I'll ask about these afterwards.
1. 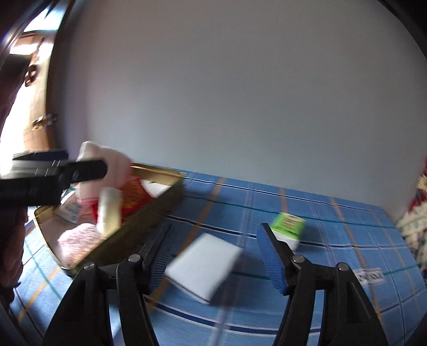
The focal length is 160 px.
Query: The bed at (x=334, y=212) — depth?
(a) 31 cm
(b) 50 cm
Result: (a)
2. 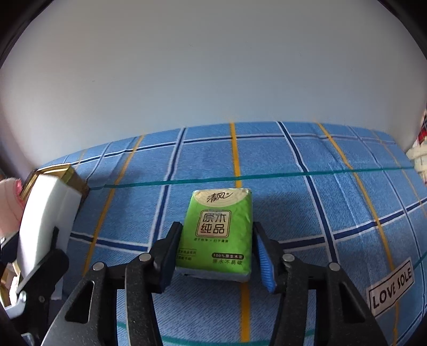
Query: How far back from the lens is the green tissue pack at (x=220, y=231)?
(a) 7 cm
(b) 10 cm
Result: (b)
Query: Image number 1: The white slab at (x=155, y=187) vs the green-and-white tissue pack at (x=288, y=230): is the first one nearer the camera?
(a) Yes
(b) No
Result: (b)
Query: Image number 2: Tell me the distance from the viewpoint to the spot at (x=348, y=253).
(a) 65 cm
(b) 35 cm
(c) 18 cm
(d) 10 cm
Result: (d)
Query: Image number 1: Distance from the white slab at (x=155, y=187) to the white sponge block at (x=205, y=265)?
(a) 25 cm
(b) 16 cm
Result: (a)
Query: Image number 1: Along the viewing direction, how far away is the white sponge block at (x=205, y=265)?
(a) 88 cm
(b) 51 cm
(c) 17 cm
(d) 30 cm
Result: (c)
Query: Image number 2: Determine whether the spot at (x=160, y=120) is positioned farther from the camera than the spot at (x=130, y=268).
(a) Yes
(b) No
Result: (a)
